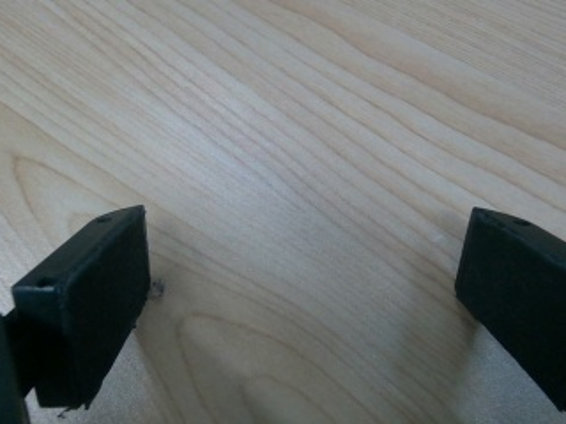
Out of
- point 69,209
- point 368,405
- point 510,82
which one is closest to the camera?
point 368,405

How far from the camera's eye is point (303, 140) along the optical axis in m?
0.124

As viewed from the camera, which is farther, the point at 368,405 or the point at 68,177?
the point at 68,177

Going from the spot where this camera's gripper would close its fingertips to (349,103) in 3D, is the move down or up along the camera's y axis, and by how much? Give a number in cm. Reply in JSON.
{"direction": "up", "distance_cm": 4.4}

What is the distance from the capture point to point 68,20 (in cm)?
15.0

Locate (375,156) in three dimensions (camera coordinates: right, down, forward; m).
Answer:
(0.029, -0.018, 0.122)

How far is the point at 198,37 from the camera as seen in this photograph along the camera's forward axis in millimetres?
146

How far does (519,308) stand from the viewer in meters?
0.073

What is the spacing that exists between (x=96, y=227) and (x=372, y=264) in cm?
7.0

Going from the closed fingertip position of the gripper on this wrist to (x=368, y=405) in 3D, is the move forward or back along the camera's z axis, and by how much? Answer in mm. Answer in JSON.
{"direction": "back", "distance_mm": 23}

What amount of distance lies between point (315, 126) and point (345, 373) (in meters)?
0.076

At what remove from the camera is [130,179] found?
11.6 cm

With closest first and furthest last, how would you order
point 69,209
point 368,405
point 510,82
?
point 368,405
point 69,209
point 510,82

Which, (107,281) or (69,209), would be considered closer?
(107,281)

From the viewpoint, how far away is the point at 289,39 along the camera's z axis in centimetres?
14.7

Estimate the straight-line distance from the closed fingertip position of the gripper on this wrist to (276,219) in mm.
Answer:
7

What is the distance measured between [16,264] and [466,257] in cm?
11.5

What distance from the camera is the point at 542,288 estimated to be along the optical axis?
6.8 cm

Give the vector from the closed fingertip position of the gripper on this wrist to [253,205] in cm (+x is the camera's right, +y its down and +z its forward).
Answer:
(-1.2, -0.8, 0.0)

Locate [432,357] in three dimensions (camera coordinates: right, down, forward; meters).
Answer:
(0.036, 0.036, 0.095)

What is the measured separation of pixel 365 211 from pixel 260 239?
0.032m

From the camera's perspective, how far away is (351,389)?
0.091 metres

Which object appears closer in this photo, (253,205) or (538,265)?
(538,265)

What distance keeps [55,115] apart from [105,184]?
0.036m

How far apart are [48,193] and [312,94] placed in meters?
0.091

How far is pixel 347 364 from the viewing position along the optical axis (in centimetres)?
9.4

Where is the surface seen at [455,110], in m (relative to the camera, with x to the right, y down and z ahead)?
(0.058, -0.034, 0.132)
